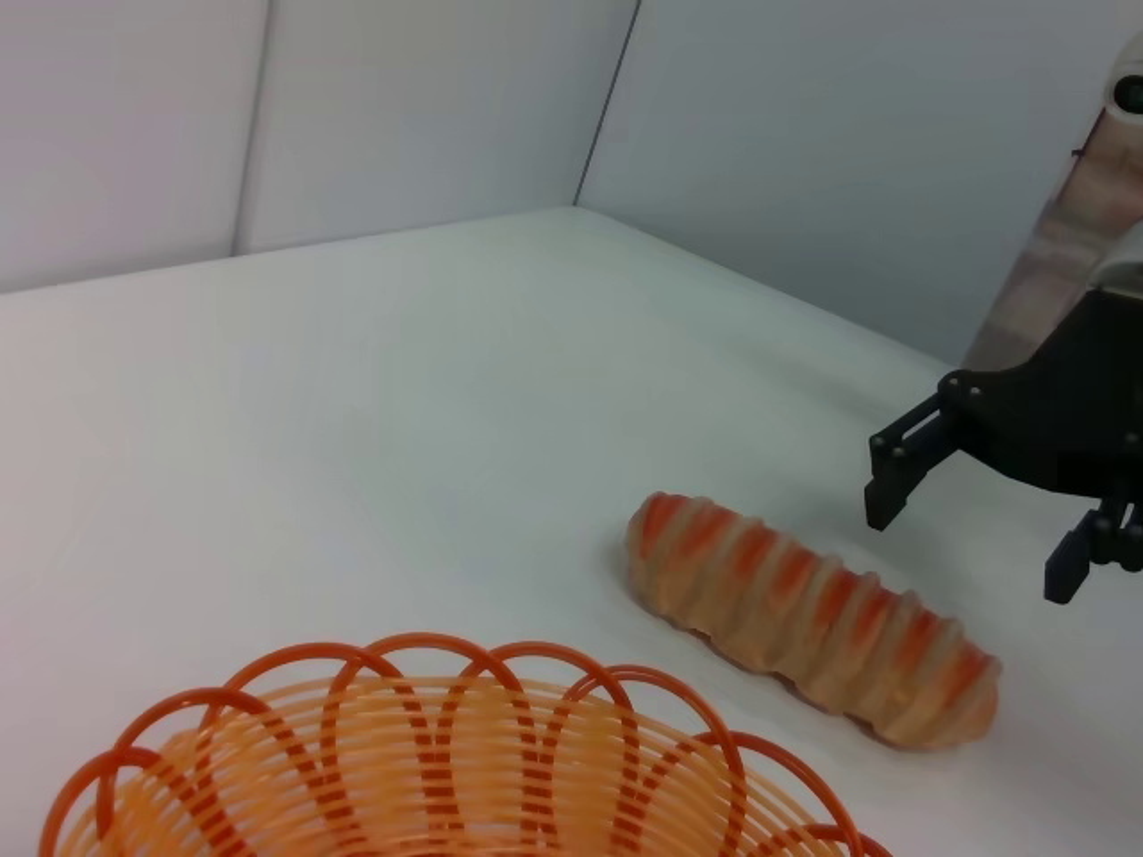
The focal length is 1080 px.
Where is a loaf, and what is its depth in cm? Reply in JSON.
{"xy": [859, 647], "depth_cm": 37.0}
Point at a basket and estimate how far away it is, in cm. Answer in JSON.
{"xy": [370, 759], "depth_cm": 27.8}
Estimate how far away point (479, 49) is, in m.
0.695
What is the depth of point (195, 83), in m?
0.518
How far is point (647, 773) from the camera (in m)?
0.296
